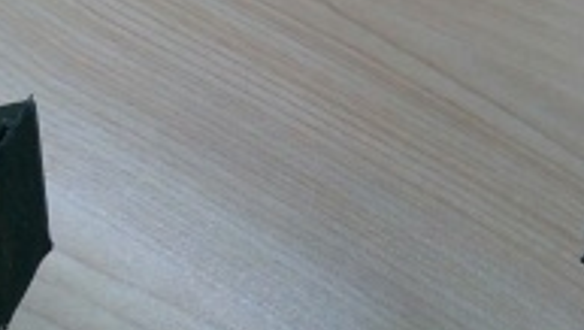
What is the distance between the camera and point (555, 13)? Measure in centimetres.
19.7
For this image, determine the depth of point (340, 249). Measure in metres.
0.165
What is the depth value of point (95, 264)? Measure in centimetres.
15.9
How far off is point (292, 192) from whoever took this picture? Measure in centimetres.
16.9
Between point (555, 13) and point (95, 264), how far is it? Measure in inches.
5.9
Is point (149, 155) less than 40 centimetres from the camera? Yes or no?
yes
